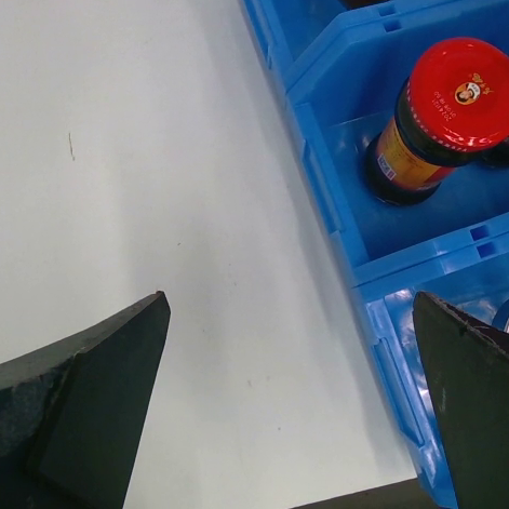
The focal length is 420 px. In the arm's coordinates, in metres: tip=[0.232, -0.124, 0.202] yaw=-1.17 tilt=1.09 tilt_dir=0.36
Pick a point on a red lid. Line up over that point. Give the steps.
Red lid: pixel (465, 92)
Spot straight below the gripper: (274, 324)
Error right in the image ≈ 0.101 m
Error up in the image ≈ 0.121 m
Image right, in the arm's axes = (cos(yaw), sin(yaw)) = (cos(-1.17), sin(-1.17)) = (0.390, -0.921)
Image up, in the arm's axes = (-sin(yaw), cos(yaw)) = (0.921, 0.390)
Move = error right × image right + error up × image up = 0.101 × (0.390, -0.921) + 0.121 × (0.921, 0.390) = (0.151, -0.046) m
New position = tip + move = (0.232, -0.124) + (0.151, -0.046) = (0.383, -0.170) m
Length of the move = √(0.151² + (-0.046)²) = 0.158 m
Already lined up (within 0.02 m)? 0.158 ≥ 0.02, so no
